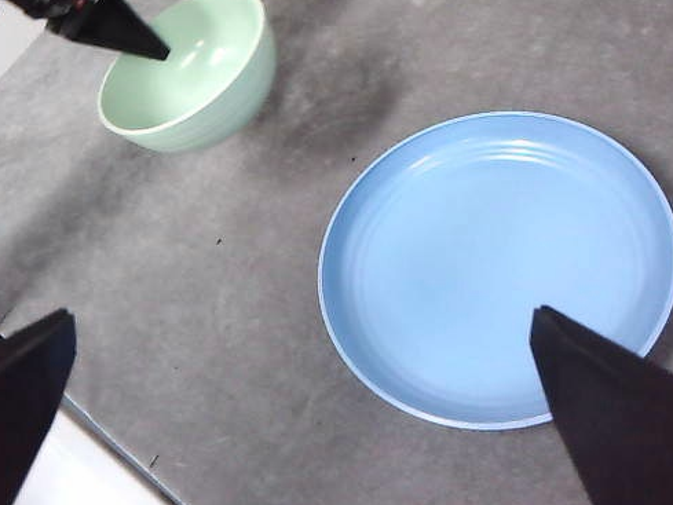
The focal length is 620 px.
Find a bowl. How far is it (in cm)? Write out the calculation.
Location: (211, 110)
Edges: (134, 142), (262, 3)
Span in pixels = sqrt((262 - 134)^2 + (142 - 3)^2) = 189 px
True span: about 13.2 cm
Distance from the camera = focal length * true span / span in pixels = 620 * 13.2 / 189 = 43.3 cm
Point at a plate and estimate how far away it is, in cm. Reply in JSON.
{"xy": [494, 215], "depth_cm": 38.7}
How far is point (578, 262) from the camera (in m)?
0.35
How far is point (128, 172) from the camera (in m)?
0.57
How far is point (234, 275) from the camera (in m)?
0.45
